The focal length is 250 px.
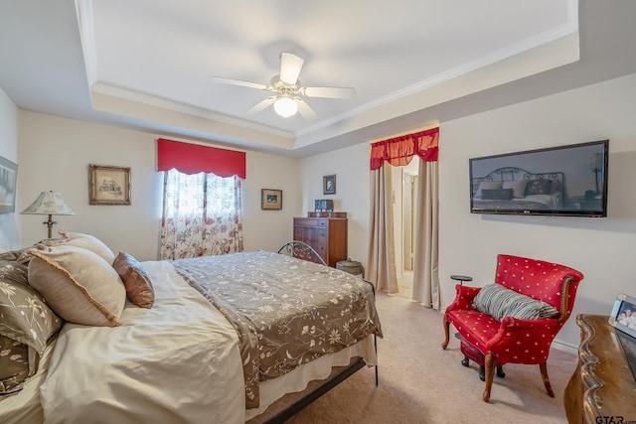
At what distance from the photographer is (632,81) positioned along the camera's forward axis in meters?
2.08

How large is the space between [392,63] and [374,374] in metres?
2.80

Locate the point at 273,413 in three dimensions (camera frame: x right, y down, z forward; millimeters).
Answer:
(-241, 1099, 1365)

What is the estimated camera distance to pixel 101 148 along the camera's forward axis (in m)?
3.48

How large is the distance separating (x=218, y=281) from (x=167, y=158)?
2818mm

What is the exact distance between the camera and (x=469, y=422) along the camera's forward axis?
5.21 feet

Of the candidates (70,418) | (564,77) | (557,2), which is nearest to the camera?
(70,418)

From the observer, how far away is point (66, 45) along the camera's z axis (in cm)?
179

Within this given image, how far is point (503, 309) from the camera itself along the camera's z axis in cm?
202

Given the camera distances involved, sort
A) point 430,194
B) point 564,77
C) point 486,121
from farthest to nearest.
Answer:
point 430,194 > point 486,121 > point 564,77

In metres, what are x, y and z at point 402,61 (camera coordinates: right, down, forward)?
(0.81, -1.43, 2.38)

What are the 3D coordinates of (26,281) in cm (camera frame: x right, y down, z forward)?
(-132, 32, 113)

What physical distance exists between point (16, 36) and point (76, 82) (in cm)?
72

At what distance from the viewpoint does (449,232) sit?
127 inches

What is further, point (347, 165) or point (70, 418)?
point (347, 165)

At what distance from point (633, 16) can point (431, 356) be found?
8.94 ft

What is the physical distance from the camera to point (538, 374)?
6.64 ft

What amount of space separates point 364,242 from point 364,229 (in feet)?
0.74

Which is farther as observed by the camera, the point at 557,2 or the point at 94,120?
the point at 94,120

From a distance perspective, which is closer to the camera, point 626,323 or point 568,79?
point 626,323

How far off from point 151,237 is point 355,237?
10.8 feet

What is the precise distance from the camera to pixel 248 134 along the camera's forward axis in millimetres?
4176

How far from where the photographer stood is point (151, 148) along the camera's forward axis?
385 cm
